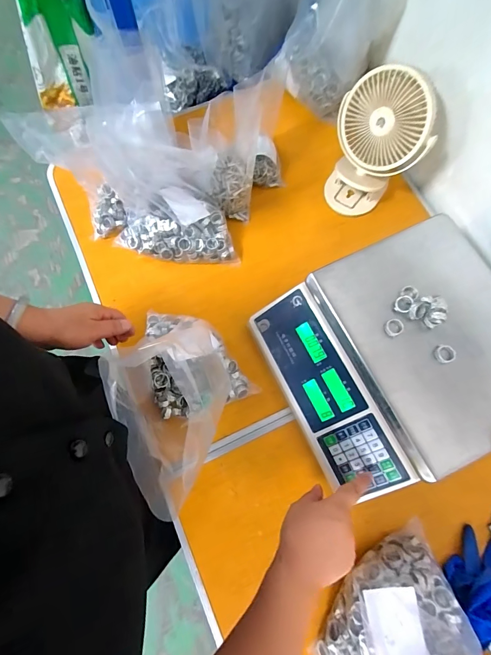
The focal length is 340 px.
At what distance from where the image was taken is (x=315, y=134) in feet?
2.095

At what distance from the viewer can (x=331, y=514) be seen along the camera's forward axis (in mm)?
355

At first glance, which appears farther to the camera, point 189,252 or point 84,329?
point 189,252

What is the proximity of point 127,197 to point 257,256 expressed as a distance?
0.243 m

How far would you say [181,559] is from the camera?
39.54 inches

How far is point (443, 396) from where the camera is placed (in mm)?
405

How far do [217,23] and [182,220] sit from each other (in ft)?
1.895

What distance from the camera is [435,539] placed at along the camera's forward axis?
454mm

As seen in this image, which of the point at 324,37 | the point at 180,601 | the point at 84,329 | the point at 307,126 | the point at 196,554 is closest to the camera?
the point at 84,329

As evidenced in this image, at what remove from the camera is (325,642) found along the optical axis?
40.2cm

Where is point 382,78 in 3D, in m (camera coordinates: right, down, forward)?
(0.196, -0.355, 0.480)

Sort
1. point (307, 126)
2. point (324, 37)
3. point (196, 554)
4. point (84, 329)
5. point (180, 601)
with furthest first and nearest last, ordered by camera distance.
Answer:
1. point (180, 601)
2. point (307, 126)
3. point (324, 37)
4. point (196, 554)
5. point (84, 329)

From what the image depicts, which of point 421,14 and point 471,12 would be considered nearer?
point 471,12

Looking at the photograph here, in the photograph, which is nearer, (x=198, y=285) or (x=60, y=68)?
(x=198, y=285)

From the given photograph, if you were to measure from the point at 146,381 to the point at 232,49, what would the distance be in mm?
770

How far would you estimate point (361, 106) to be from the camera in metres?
0.518

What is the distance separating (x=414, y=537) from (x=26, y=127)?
2.279ft

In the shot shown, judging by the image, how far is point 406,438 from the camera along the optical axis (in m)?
0.392

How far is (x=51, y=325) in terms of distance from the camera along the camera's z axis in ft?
1.277

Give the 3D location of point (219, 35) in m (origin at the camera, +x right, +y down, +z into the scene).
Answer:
(-0.061, -0.673, 0.776)

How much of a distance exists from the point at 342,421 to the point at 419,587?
0.194 m

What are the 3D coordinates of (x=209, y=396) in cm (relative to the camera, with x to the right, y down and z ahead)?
(-5.2, 9.9, 48.4)

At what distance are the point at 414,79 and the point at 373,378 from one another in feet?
1.324
